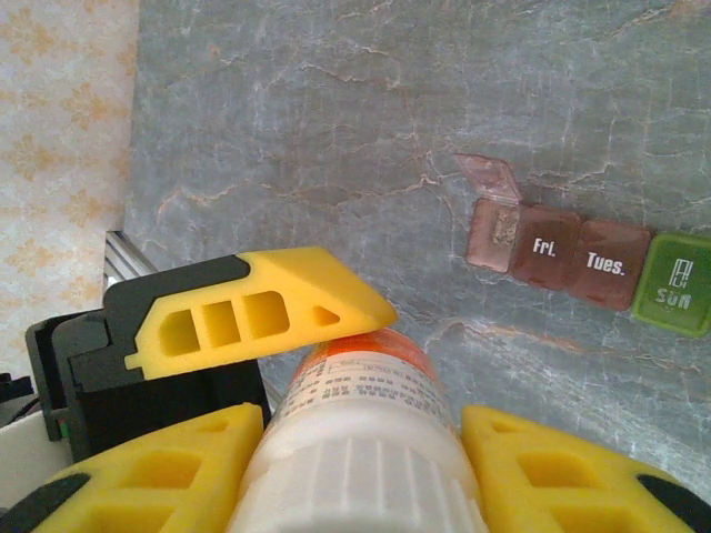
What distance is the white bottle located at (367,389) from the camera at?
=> That's 7.6 cm.
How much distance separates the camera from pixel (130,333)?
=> Approximately 11.5 cm.
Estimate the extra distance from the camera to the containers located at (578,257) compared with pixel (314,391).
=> Depth difference is 12.7 cm.
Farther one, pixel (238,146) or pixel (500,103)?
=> Pixel (238,146) is more distant.
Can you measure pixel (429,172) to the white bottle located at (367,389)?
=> approx 22.2 cm
